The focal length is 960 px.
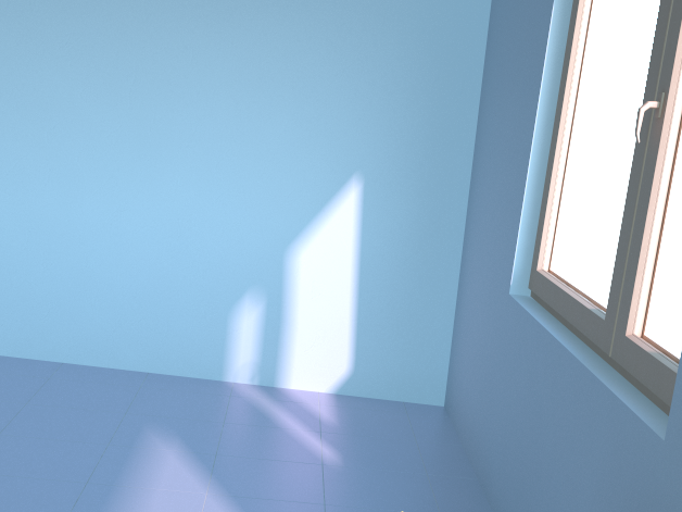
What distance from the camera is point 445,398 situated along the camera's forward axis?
14.3 feet

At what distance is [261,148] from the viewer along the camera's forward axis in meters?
4.30

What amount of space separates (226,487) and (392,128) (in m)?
1.86

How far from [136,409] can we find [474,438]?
1.35 meters

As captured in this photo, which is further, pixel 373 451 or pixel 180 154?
pixel 180 154

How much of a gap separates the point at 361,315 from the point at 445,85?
1096 mm

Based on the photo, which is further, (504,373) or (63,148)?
(63,148)

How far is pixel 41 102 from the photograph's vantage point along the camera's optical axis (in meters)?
4.24

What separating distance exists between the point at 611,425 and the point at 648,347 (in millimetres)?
200

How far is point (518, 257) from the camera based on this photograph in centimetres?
334

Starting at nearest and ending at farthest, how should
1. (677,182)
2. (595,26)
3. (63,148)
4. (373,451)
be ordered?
1. (677,182)
2. (595,26)
3. (373,451)
4. (63,148)

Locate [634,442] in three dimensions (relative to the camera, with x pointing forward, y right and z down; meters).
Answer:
(2.06, 0.63, 0.40)

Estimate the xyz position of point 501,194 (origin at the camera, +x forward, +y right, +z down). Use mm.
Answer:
(3676, 610, -235)

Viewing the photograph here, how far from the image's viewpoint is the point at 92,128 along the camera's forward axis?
425 cm

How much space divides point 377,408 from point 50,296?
154cm

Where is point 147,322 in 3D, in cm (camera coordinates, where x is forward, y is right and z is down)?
(433, -87, 30)

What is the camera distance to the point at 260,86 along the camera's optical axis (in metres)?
4.28

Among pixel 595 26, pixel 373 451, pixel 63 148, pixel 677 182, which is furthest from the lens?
pixel 63 148

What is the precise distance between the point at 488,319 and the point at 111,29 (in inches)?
81.3

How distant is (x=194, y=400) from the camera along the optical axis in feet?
13.3

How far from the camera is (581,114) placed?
126 inches

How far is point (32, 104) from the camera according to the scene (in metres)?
4.24
